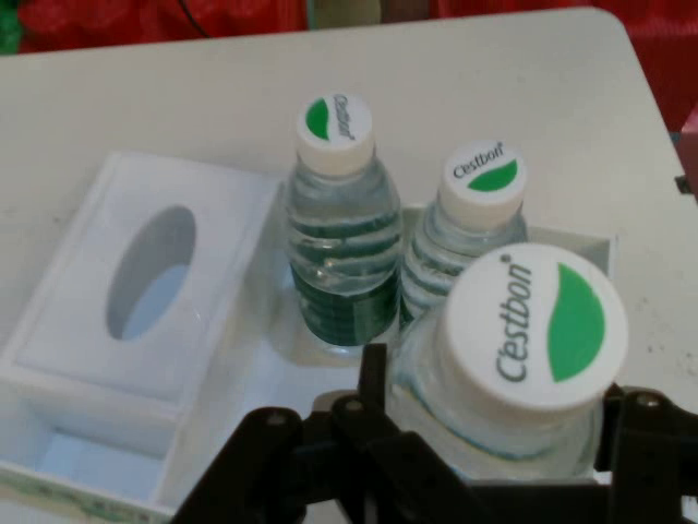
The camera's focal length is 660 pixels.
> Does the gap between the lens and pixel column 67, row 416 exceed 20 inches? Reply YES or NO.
NO
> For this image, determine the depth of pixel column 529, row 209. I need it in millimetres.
472
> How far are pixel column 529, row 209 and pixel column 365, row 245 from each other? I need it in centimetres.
20.5
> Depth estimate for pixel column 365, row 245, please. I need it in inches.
12.1
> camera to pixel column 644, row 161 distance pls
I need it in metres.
0.487
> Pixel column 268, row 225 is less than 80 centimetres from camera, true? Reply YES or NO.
YES
